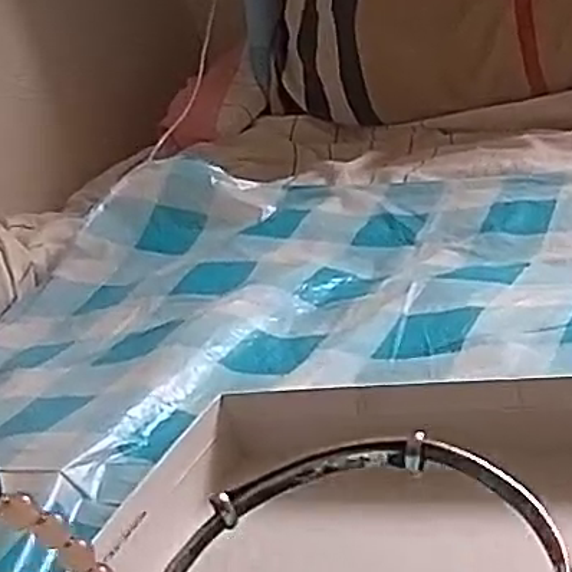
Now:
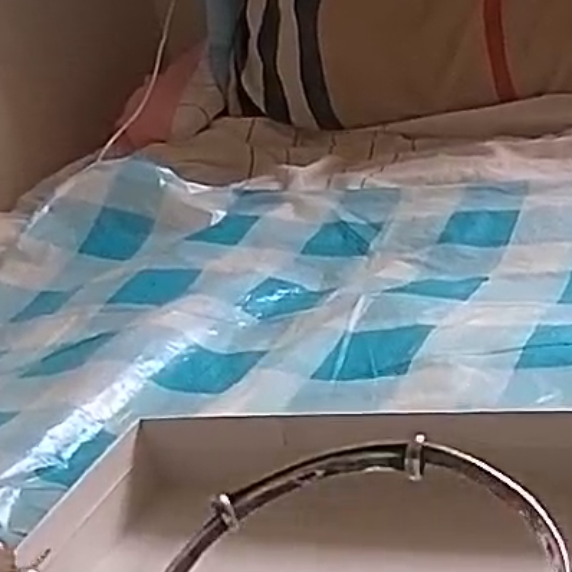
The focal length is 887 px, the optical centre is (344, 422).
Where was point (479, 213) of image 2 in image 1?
[518, 203]
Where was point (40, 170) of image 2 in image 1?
[90, 169]
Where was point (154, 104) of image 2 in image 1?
[199, 104]
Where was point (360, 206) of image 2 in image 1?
[404, 198]
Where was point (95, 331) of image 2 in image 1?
[161, 320]
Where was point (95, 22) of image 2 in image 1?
[135, 26]
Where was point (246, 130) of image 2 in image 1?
[289, 127]
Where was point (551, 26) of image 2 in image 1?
out of view
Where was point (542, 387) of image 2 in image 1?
out of view
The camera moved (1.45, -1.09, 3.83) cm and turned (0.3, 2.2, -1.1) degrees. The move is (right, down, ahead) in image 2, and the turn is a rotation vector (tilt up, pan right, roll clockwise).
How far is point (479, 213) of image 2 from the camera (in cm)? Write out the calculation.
Same point in image 1: (518, 203)
Lens distortion: too large to triangulate
Depth: about 68.4 cm
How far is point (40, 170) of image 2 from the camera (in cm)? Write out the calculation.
Same point in image 1: (90, 169)
Lens distortion: too large to triangulate
Depth: about 110.5 cm
